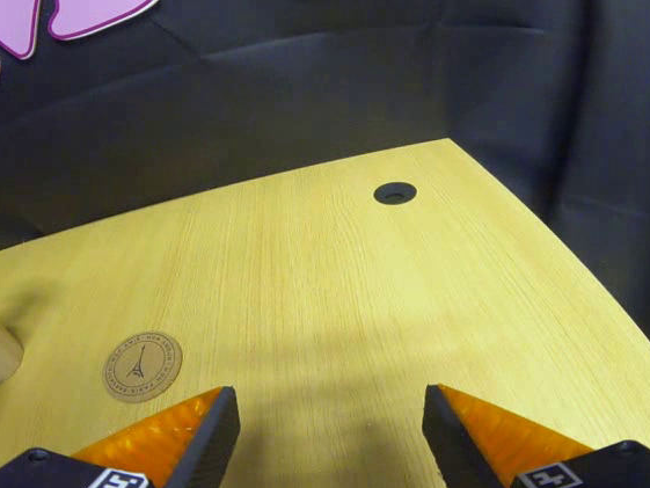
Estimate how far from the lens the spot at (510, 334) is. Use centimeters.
Around 25.2 centimeters.

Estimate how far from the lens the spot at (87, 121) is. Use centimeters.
Around 41.3 centimeters.

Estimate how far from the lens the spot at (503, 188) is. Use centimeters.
Around 40.8 centimeters.

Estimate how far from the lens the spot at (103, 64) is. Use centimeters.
Around 35.8 centimeters.

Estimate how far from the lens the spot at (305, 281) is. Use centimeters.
Around 34.6 centimeters.

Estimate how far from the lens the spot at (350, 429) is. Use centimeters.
Around 21.8 centimeters.

